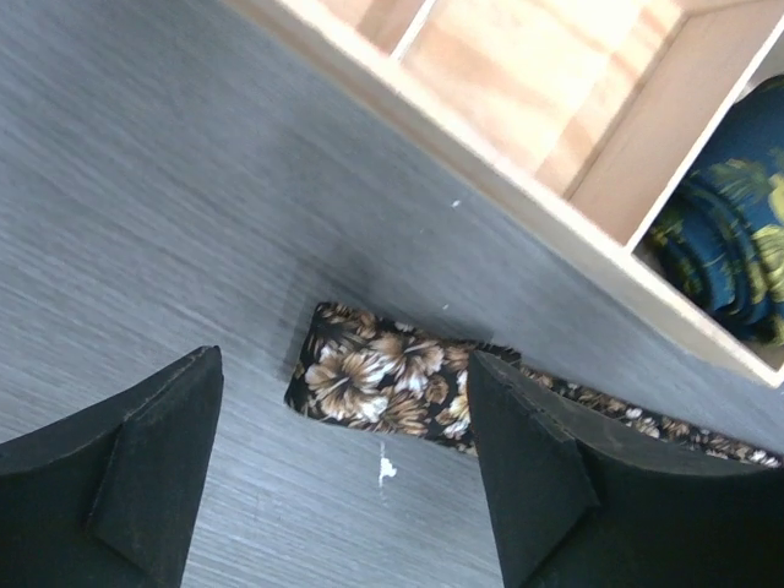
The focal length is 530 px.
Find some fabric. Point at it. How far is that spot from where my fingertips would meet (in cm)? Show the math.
Where the fingertips would meet: pixel (342, 361), depth ≈ 14.9 cm
Fabric: pixel (757, 233), depth ≈ 18.2 cm
Ahead = object depth - fingertip depth = 18.2 - 14.9 = 3.3 cm
Right of the fingertips ≈ 14.4 cm
Down from the fingertips ≈ -4.0 cm
Total distance = √(ahead² + right² + down²) = √(3.3² + 14.4² + (-4.0)²) = 15.3 cm
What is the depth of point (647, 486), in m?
0.060
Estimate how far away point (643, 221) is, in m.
0.190
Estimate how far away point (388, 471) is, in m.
0.252
